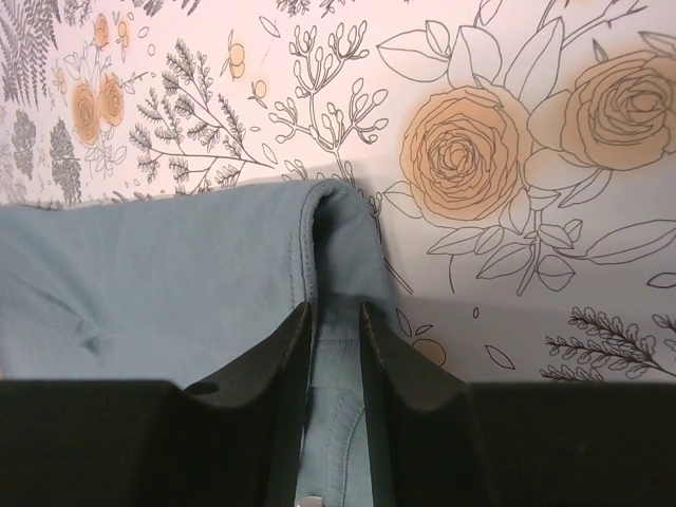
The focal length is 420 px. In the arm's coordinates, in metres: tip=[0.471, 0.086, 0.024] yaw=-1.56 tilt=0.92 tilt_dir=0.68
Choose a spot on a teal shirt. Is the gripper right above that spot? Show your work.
Teal shirt: pixel (336, 238)
Going straight down, the gripper lands at: (346, 306)
Error right in the image ≈ -0.004 m
Error up in the image ≈ 0.025 m
Image right, in the arm's axes = (cos(yaw), sin(yaw)) = (cos(-1.56), sin(-1.56)) = (0.011, -1.000)
Image up, in the arm's axes = (-sin(yaw), cos(yaw)) = (1.000, 0.011)
Move = error right * image right + error up * image up = -0.004 * (0.011, -1.000) + 0.025 * (1.000, 0.011) = (0.025, 0.004) m
Target = tip + move = (0.471, 0.086) + (0.025, 0.004) = (0.496, 0.090) m
Distance to move = sqrt(0.025^2 + 0.004^2) = 0.025 m
Lined up (within 0.02 m)? 0.025 >= 0.02, so no
